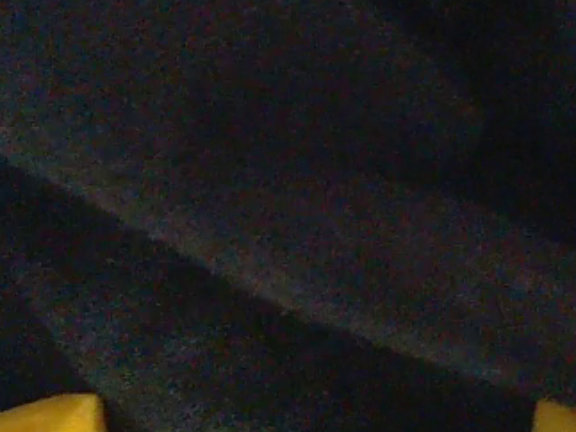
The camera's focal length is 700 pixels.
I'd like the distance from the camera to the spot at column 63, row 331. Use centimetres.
9.1 centimetres
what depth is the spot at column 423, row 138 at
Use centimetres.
8.8 centimetres
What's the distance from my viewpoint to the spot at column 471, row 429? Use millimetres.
96 millimetres
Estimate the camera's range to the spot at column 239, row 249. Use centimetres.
8.2 centimetres
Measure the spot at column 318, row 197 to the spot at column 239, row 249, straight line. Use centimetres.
1.1 centimetres
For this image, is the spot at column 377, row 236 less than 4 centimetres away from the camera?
No
